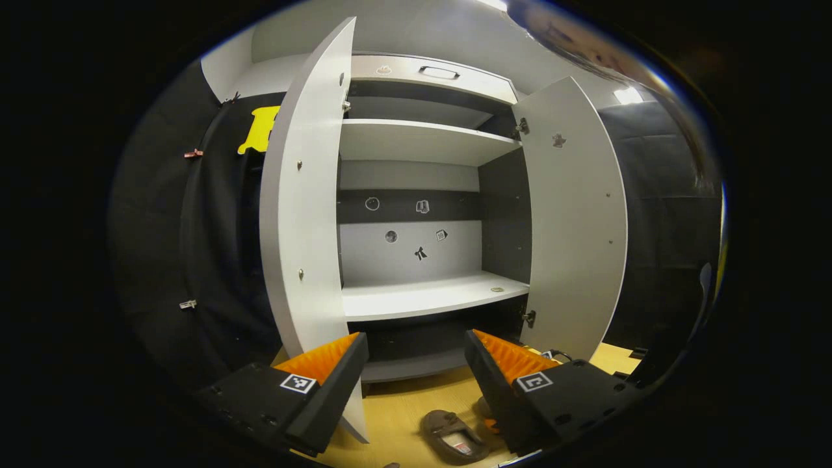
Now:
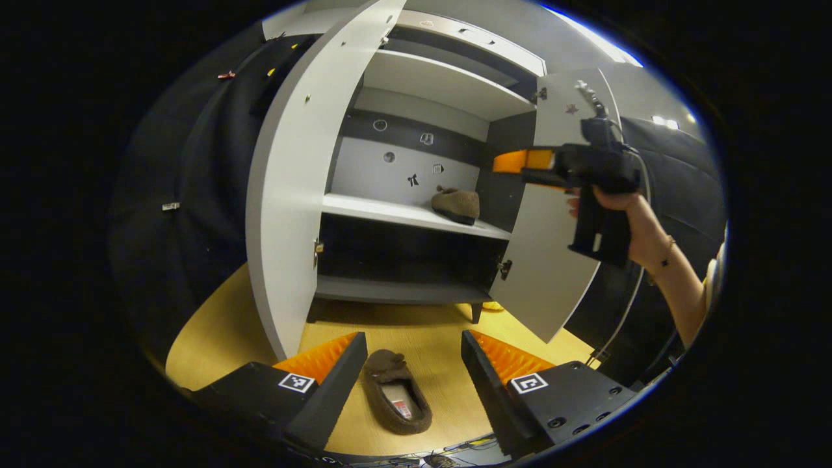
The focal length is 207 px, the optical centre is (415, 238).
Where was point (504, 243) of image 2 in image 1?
[524, 296]
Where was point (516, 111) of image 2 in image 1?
[501, 151]
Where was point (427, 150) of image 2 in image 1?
[426, 218]
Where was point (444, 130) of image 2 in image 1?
[436, 191]
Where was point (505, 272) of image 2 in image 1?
[531, 320]
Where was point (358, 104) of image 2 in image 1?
[344, 183]
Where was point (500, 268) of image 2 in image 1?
[526, 318]
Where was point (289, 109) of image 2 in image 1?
[295, 302]
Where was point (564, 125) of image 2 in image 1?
[557, 160]
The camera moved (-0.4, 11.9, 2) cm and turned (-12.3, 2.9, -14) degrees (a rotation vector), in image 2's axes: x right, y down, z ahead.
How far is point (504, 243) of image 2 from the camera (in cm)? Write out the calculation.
In image 1: (524, 296)
Lens distortion: too large to triangulate
Depth ≈ 53.0 cm
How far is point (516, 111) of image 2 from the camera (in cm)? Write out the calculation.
In image 1: (501, 151)
Lens distortion: too large to triangulate
Depth ≈ 48.9 cm
